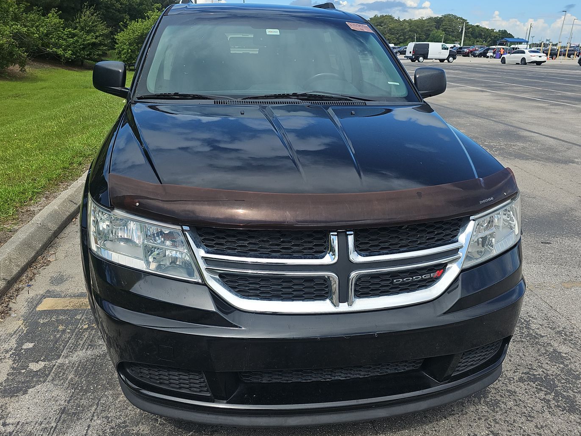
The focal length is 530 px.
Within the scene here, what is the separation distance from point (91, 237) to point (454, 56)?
2665 inches

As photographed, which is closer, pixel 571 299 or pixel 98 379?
pixel 98 379

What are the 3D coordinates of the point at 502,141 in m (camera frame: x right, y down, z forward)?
(3.63, -1.30, 9.03)

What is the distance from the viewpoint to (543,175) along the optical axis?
6759 mm

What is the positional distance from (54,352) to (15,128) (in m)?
7.35

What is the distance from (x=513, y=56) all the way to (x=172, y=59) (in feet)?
187

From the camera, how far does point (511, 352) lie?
2846 millimetres

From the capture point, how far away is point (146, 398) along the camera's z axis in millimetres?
1953

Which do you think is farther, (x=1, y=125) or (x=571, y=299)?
(x=1, y=125)

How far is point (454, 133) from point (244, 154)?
1109 millimetres

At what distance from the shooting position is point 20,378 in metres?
2.62

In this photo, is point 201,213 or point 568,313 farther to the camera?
point 568,313

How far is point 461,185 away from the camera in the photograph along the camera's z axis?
77.8 inches

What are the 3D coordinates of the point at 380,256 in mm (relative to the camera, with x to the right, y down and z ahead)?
(313, 132, 1825)

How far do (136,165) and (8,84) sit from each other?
16.6 meters

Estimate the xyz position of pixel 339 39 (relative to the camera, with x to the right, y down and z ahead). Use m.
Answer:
(0.34, -1.24, 3.69)

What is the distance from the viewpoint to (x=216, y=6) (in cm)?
388

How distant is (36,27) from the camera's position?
2405 centimetres

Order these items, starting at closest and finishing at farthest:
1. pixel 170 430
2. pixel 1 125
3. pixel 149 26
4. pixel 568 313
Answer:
pixel 170 430, pixel 568 313, pixel 1 125, pixel 149 26

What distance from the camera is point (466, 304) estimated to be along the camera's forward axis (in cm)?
192

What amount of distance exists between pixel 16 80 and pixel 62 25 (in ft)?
37.6

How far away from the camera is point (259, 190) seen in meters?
1.84

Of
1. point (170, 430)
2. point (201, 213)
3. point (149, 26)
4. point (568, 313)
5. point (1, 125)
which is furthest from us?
point (149, 26)
